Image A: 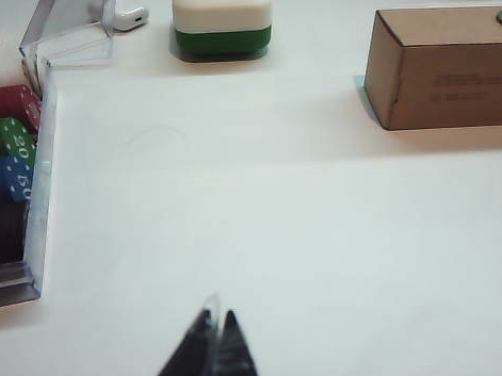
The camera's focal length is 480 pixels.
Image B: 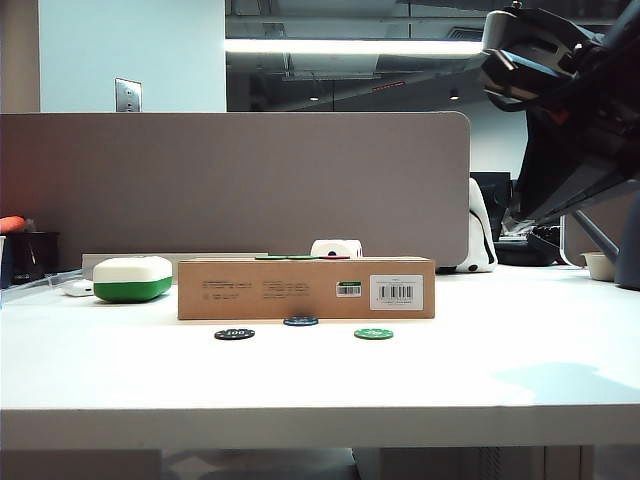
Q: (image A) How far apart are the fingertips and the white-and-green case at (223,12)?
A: 34.5 centimeters
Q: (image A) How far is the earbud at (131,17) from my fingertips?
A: 43.2 centimeters
